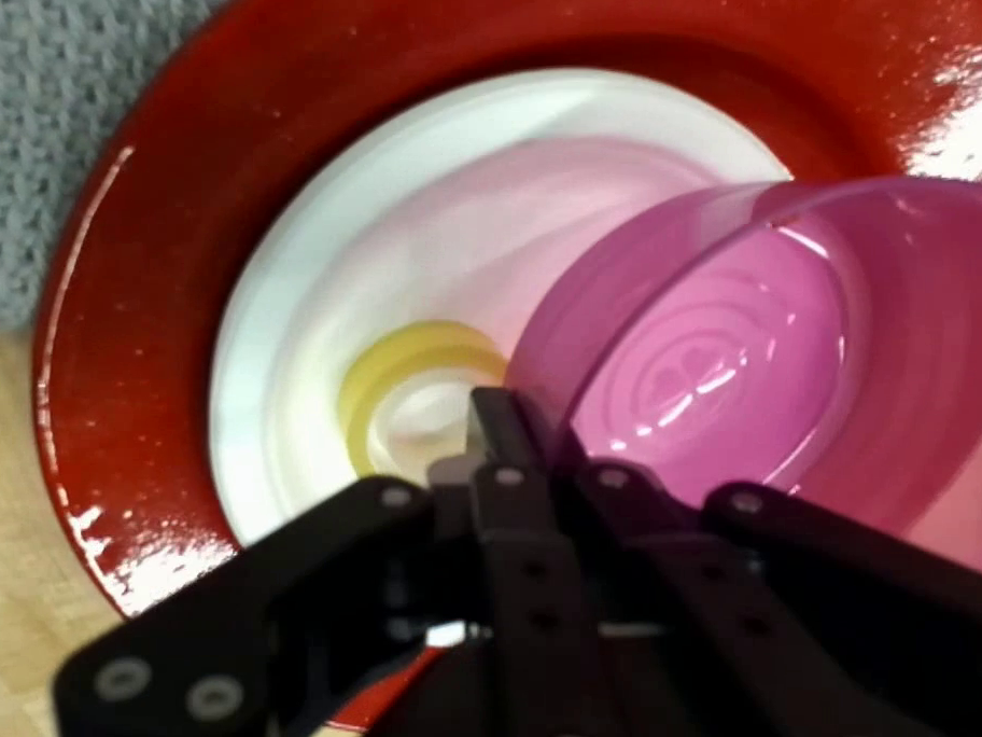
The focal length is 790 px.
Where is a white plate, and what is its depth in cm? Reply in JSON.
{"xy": [601, 100], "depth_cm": 16.5}
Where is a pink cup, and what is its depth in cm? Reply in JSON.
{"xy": [709, 332], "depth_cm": 18.7}
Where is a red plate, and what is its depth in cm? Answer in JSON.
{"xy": [149, 290], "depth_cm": 16.9}
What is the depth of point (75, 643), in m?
0.26
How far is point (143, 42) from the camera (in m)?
0.15
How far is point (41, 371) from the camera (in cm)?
17.0
